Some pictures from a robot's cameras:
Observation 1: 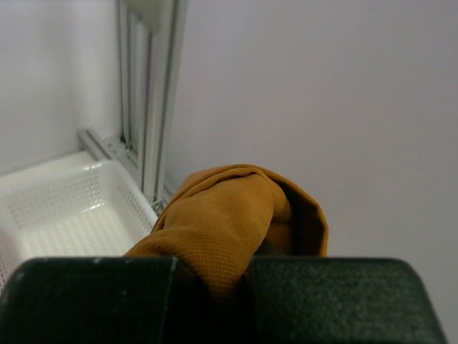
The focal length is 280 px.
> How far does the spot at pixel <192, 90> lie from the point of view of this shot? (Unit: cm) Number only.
49.3
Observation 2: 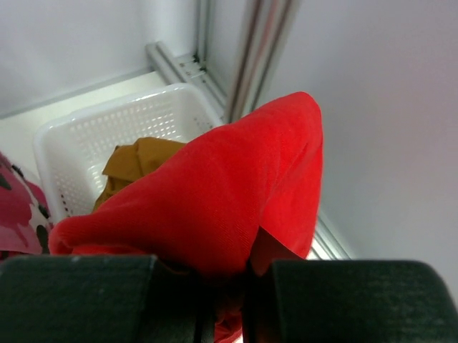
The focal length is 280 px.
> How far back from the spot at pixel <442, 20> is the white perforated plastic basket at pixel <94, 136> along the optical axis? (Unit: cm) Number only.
20.0
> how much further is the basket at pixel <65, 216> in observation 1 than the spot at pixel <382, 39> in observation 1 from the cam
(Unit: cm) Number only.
32.4
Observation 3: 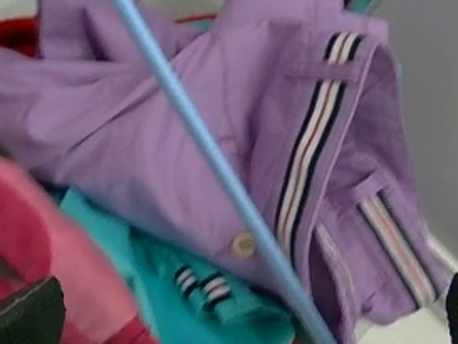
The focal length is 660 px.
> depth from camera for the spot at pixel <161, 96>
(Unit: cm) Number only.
38.0
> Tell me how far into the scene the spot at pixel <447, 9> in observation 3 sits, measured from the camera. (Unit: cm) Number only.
59.2
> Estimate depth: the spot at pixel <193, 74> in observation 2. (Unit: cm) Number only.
65.2
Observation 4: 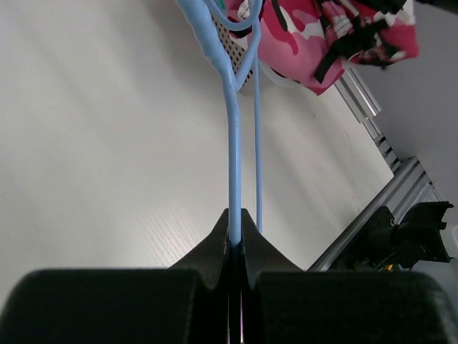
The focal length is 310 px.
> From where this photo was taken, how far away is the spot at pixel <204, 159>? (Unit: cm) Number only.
44.7
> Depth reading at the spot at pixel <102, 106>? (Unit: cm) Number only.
40.0
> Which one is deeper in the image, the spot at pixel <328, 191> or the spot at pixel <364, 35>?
spot at pixel <328, 191>
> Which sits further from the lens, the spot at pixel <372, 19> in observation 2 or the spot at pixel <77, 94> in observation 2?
spot at pixel <77, 94> in observation 2
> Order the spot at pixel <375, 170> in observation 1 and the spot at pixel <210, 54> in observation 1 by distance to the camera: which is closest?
spot at pixel <375, 170> in observation 1
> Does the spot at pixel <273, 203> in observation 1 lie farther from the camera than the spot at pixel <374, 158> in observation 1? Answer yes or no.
No.
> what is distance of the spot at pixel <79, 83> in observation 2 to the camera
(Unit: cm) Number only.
57.0
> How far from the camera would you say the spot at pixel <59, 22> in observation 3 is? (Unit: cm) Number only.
40.4
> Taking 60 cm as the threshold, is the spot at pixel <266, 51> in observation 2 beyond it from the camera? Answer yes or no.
No.
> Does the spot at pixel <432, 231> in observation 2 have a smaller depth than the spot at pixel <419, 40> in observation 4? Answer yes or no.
Yes.
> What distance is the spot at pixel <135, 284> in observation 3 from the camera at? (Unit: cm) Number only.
34.9
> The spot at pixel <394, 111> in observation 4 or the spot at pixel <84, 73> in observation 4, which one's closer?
spot at pixel <84, 73> in observation 4
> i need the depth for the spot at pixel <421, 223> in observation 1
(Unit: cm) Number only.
31.5
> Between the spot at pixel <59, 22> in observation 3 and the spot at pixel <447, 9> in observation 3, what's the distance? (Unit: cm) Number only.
35.8
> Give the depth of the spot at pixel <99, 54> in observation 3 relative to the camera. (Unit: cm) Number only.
41.6
